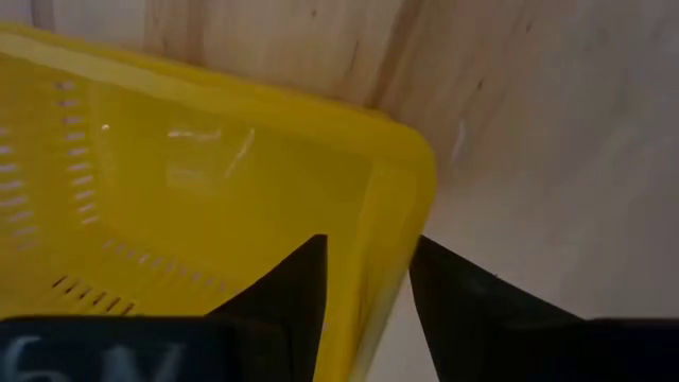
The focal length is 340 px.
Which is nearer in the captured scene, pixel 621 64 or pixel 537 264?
pixel 621 64

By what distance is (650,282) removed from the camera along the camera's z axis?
0.127 m

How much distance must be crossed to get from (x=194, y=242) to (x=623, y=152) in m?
0.181

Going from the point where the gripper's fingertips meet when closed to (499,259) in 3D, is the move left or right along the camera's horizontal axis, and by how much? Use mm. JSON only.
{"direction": "right", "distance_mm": 53}

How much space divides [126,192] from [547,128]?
0.612 ft

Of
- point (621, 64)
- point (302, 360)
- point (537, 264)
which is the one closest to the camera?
point (302, 360)

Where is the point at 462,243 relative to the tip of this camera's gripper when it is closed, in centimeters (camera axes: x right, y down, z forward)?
(3.8, 0.1, 2.9)

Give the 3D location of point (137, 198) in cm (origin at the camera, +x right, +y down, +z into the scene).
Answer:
(-10.2, 0.2, 17.0)

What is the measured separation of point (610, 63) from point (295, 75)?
101 mm

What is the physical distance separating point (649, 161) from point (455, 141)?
62mm

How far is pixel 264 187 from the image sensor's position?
5.95 inches

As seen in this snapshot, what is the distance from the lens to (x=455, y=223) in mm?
136

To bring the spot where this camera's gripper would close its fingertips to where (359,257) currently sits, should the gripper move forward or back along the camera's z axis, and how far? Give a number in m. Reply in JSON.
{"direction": "forward", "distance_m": 0.031}

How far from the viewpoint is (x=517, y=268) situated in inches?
5.41

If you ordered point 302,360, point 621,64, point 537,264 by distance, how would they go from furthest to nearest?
1. point 537,264
2. point 621,64
3. point 302,360

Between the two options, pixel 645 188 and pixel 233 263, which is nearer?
pixel 645 188

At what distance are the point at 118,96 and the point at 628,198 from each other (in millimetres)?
206

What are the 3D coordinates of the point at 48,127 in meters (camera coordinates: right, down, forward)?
(-0.127, -0.029, 0.147)

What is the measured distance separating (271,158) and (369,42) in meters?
0.061

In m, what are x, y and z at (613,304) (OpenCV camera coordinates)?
(0.107, 0.043, 0.134)

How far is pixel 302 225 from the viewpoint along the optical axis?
0.153 meters

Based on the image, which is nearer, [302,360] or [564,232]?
[302,360]

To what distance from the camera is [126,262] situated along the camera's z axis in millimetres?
167

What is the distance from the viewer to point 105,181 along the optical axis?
0.171 metres

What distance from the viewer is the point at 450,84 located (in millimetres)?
116

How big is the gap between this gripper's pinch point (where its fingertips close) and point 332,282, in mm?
55

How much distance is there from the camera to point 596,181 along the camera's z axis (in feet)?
0.385
